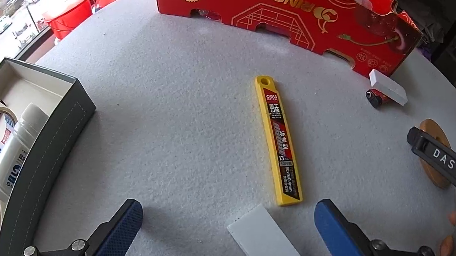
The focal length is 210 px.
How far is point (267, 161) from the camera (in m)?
0.133
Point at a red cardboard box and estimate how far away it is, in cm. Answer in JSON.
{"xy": [283, 9], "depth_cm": 16.1}
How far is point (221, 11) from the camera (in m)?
0.186
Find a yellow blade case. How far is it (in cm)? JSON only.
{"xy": [278, 140], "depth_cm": 13.0}
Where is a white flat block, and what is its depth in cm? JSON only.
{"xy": [268, 252], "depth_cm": 9.8}
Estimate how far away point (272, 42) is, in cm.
19.2
